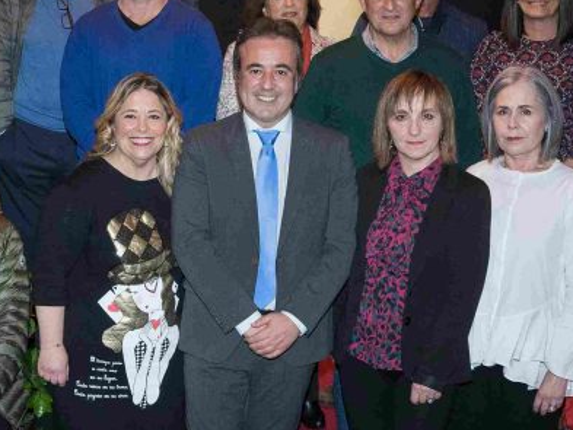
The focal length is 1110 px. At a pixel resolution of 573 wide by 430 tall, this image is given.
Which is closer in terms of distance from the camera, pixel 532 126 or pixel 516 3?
pixel 532 126

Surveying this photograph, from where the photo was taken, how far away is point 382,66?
3102mm

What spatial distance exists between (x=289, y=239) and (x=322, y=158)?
0.22 m

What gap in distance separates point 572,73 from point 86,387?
168 centimetres

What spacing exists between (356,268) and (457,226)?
0.93 ft

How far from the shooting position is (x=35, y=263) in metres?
2.76

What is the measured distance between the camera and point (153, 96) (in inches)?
107

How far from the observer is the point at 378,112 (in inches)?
111

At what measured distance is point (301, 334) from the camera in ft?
9.01

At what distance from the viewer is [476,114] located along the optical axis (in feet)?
10.3

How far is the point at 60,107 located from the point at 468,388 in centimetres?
169

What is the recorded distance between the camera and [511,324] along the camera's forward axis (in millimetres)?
2757

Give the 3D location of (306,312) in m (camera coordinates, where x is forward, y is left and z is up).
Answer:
(2.74, -0.05, -0.24)

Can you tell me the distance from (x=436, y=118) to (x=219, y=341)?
0.76 meters

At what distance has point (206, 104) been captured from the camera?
3405 mm

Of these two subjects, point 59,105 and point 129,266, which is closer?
point 129,266

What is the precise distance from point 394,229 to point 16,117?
5.16ft

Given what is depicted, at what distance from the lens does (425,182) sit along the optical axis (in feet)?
9.15

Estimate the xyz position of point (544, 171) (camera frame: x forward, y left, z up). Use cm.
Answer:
(280, -63, 11)

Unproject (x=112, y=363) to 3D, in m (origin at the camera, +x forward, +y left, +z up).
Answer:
(2.77, 0.44, -0.37)
